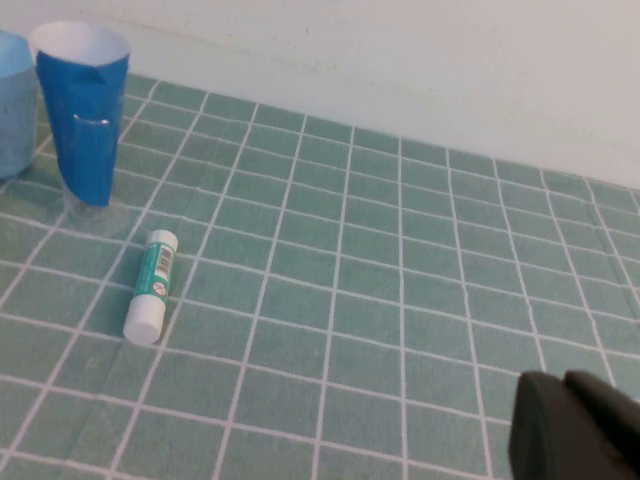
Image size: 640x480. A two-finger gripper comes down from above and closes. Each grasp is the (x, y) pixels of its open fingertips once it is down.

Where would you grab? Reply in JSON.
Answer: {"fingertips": [[120, 285], [187, 293]]}

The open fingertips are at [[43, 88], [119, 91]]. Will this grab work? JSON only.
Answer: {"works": false, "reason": "too_narrow"}

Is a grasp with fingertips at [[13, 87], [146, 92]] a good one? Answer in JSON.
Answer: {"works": true}

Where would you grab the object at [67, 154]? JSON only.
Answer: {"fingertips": [[11, 85], [148, 94]]}

